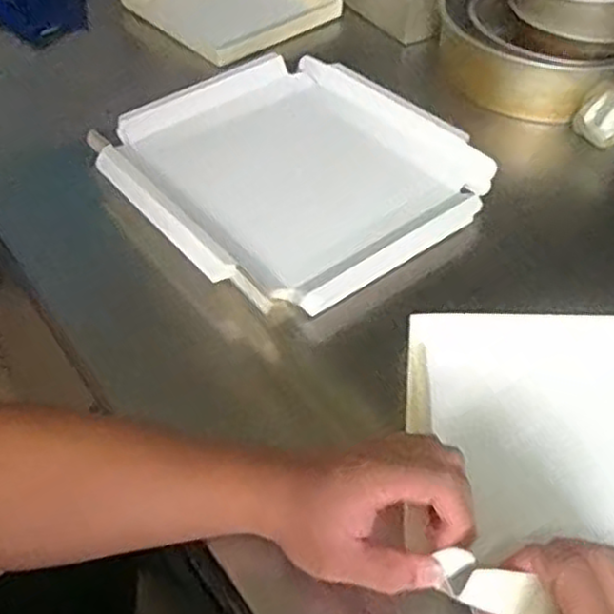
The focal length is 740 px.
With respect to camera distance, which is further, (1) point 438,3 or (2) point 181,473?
(1) point 438,3

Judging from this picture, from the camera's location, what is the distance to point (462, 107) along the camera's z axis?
901 millimetres

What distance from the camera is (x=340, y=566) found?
0.452 meters

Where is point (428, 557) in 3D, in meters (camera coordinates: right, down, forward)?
(0.070, 0.143, 0.449)

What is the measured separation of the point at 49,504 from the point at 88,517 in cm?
2.4

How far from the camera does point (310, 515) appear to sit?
46.4 centimetres

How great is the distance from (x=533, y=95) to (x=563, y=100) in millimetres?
34

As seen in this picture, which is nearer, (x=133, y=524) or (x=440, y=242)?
(x=133, y=524)

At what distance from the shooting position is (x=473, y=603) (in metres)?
0.442

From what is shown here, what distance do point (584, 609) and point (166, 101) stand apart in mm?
618

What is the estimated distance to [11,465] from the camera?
17.66 inches

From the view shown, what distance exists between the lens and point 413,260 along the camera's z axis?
70.1cm

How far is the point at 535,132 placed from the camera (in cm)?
87.0

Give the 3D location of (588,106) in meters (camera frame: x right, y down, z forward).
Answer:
(0.313, -0.224, 0.818)

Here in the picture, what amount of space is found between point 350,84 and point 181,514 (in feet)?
1.729

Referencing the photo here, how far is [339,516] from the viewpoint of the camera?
0.451 meters

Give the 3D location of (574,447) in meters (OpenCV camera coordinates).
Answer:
(0.191, 0.099, 0.551)

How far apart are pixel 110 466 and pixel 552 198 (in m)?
0.614

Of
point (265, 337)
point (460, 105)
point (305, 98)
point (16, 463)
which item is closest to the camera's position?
point (16, 463)

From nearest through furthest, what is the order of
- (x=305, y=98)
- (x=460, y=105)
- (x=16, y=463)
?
1. (x=16, y=463)
2. (x=305, y=98)
3. (x=460, y=105)

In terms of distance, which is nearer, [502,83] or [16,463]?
[16,463]

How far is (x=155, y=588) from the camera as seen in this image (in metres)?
1.280

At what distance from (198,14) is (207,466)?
78.5 centimetres
